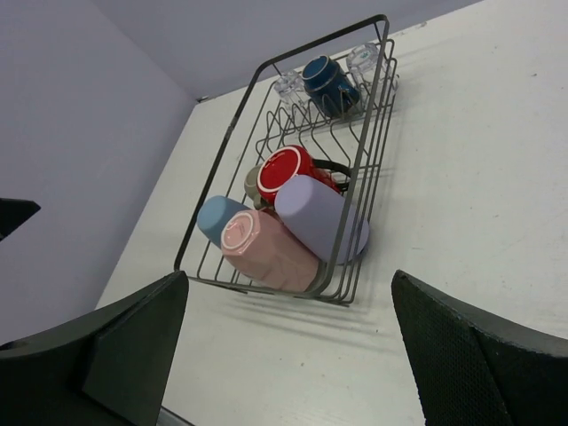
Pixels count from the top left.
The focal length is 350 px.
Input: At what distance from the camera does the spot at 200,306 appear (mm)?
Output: 583 millimeters
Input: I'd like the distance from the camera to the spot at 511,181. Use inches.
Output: 14.8 inches
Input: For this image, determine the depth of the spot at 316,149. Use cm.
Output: 59.1 centimeters
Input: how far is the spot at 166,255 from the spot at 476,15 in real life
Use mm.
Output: 689 millimeters
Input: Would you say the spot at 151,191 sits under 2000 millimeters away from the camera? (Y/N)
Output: Y
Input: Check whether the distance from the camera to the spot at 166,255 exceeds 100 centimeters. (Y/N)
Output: N
